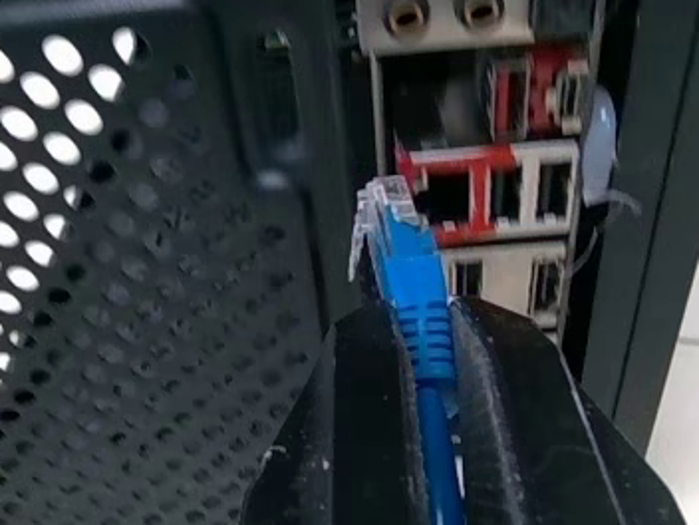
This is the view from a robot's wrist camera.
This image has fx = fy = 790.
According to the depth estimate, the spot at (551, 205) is 14.9 cm from the camera.
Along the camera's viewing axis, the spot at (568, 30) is 12.7 cm out.
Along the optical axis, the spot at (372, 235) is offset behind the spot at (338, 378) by 4.4 cm.
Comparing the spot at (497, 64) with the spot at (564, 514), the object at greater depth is the spot at (497, 64).
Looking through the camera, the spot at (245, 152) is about 13.2 cm away.
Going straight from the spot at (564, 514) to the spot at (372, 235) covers 6.4 cm.
